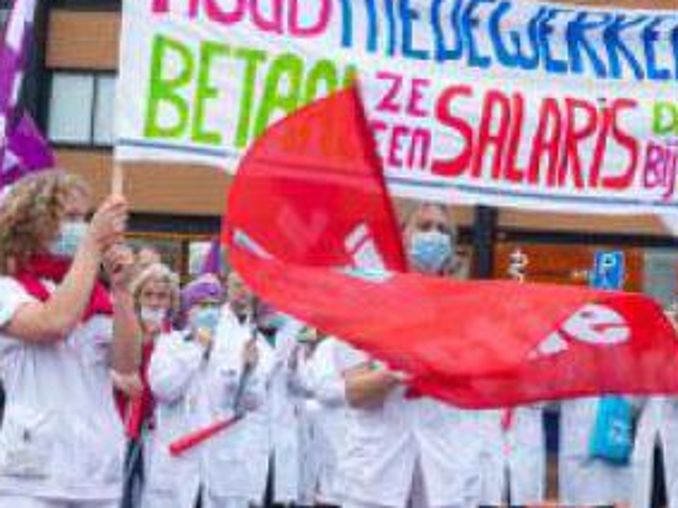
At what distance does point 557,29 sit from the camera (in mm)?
8342

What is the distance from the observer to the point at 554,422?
89.2 ft

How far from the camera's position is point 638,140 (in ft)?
27.3

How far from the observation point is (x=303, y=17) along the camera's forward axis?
8.07 meters

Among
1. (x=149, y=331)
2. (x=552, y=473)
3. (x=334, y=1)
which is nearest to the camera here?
(x=334, y=1)

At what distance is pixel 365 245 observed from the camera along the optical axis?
24.1 feet

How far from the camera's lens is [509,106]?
8.25 m

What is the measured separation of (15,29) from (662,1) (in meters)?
27.7

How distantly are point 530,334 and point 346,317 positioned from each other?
0.63m

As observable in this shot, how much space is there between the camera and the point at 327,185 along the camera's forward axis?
729 centimetres

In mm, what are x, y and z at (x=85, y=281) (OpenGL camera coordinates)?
(-796, -85, -6890)

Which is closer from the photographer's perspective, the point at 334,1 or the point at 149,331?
the point at 334,1

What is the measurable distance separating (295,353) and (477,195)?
7208mm

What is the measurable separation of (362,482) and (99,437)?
0.92 metres

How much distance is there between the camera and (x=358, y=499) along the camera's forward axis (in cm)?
744

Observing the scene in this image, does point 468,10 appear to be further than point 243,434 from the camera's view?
No

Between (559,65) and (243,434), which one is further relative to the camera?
(243,434)

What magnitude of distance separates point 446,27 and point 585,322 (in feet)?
4.71

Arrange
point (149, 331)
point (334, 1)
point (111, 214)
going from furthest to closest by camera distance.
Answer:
point (149, 331) → point (334, 1) → point (111, 214)

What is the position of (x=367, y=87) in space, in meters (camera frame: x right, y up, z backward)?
(0.11, 0.63, -8.09)

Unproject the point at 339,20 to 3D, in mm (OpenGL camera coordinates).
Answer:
(-1, 883, -8099)

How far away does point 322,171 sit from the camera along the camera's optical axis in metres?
7.26

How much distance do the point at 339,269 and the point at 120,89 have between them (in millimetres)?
998
